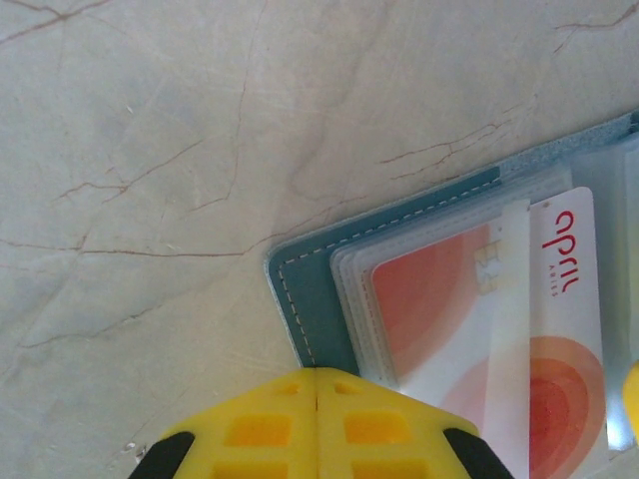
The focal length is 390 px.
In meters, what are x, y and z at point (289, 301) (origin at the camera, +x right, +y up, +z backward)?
(-0.005, -0.013, -0.087)

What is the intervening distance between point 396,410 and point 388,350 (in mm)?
19

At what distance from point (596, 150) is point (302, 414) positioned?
99mm

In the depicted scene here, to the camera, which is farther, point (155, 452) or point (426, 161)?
point (426, 161)

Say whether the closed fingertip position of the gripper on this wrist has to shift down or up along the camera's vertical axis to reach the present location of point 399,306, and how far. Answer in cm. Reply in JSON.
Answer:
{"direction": "up", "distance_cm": 2.1}

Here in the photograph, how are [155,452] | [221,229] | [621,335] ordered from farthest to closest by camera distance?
[621,335] → [221,229] → [155,452]

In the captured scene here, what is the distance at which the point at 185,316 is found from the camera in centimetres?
8.2

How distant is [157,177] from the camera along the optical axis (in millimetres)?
74

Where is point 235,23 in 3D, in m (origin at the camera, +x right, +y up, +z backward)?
(-0.015, 0.040, -0.072)

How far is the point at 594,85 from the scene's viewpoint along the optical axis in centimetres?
9.9

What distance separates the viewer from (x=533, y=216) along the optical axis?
0.091 meters

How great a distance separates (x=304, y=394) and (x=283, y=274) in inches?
0.97

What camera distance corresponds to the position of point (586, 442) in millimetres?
114

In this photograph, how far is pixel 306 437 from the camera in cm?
6.1

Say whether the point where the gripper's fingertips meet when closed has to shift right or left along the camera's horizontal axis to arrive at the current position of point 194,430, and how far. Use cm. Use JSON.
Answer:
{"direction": "left", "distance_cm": 2.0}

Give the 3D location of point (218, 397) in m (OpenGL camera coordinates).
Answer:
(-0.022, -0.035, -0.088)

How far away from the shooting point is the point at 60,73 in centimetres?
6.6

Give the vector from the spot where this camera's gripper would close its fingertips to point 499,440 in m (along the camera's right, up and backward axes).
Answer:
(0.048, -0.017, -0.009)

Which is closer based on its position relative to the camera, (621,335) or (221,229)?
(221,229)

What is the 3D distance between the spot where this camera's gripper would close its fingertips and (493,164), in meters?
0.069

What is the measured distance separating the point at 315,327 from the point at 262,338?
0.012 meters

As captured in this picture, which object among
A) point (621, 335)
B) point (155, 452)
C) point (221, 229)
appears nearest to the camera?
point (155, 452)

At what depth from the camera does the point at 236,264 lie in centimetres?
8.2

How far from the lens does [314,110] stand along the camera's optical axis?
8.0cm

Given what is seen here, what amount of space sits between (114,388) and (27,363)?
0.65 inches

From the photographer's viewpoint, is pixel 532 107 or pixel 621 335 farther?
pixel 621 335

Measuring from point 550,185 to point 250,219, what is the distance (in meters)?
0.074
